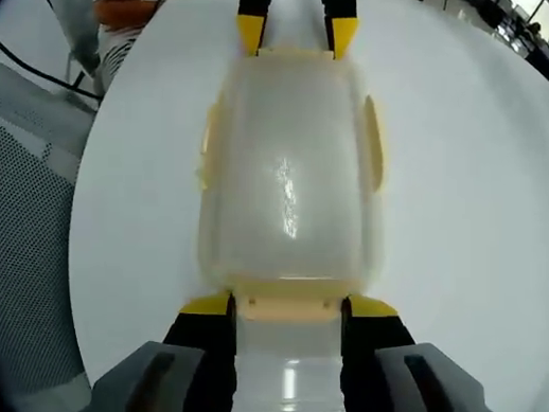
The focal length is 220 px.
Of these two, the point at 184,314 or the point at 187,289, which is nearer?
the point at 184,314

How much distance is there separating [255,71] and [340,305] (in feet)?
0.599

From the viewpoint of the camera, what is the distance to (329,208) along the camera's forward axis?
0.133 m

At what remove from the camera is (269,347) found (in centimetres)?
11.8

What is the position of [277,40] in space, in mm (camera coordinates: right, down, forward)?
(1, -158, 173)

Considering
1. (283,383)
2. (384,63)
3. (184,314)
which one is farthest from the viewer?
(384,63)

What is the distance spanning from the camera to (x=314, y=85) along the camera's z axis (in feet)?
0.510

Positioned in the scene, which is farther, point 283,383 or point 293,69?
point 293,69

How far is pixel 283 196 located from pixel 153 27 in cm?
30.6

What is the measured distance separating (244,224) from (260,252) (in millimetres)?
20

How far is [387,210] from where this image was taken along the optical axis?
132mm

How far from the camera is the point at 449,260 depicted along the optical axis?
4.79 inches

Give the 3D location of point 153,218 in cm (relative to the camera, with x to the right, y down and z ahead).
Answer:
(-8.4, 0.9, 13.9)

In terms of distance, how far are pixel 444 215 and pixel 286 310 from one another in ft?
0.419

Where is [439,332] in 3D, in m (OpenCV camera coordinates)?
(0.117, 0.093, 0.110)

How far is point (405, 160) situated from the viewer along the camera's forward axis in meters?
0.139

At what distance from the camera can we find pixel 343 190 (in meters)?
0.136

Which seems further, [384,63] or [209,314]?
[384,63]

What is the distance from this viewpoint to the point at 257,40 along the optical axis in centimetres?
13.9

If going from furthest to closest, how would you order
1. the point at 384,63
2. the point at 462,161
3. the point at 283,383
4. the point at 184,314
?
the point at 384,63 > the point at 462,161 > the point at 283,383 > the point at 184,314

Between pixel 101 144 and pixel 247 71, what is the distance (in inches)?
5.94

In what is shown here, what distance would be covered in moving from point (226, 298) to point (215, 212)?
0.056 metres

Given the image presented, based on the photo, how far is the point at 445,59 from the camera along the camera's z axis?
16.6 centimetres
